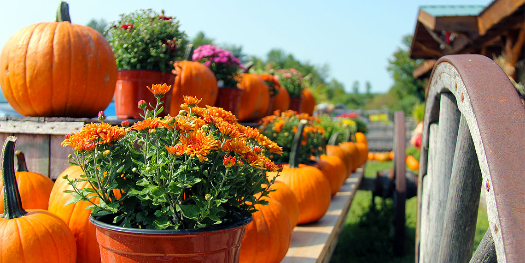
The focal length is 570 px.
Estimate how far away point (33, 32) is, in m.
1.666
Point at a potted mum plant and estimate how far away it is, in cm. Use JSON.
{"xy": [143, 56], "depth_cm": 176.4}
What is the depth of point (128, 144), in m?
1.211
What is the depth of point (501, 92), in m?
1.133
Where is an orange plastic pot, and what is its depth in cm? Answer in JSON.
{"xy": [139, 91], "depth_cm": 177.7}
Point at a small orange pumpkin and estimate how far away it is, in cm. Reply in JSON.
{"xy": [192, 85], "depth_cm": 196.8}
